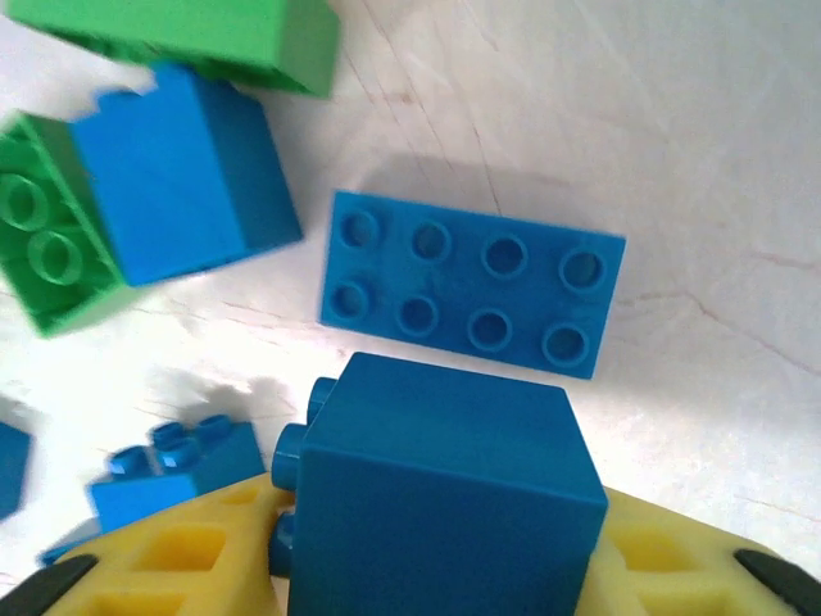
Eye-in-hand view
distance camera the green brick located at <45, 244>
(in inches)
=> 5
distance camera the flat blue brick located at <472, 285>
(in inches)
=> 4
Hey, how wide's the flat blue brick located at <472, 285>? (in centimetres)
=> 3
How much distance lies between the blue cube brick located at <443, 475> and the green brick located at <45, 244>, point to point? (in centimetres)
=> 12
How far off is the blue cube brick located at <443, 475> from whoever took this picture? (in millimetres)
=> 62
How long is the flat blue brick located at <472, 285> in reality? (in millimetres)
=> 63
